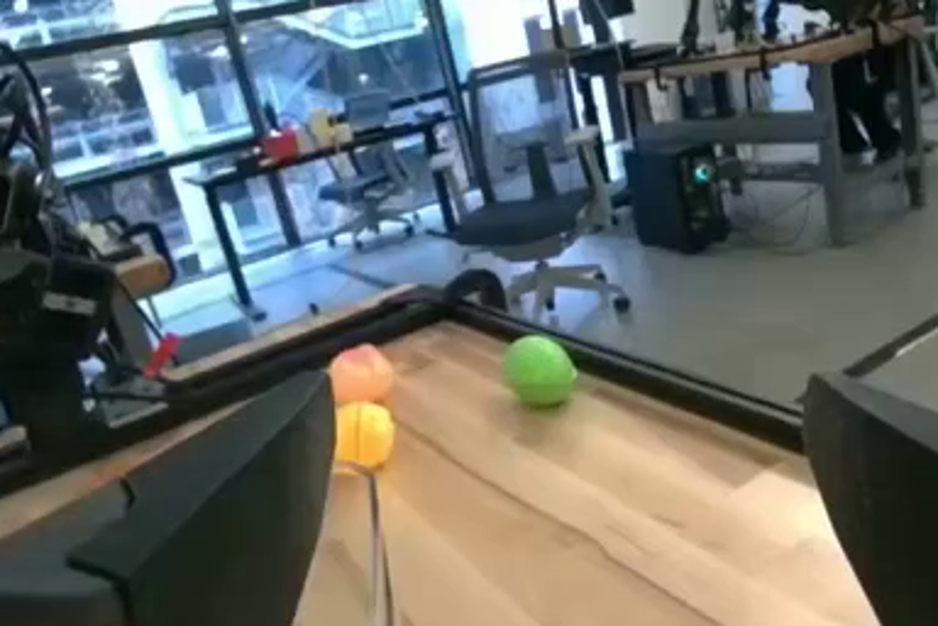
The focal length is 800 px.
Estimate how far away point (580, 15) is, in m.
3.902
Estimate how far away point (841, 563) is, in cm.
36.4
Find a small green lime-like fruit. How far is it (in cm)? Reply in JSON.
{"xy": [538, 368], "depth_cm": 56.6}
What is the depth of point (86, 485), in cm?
62.7
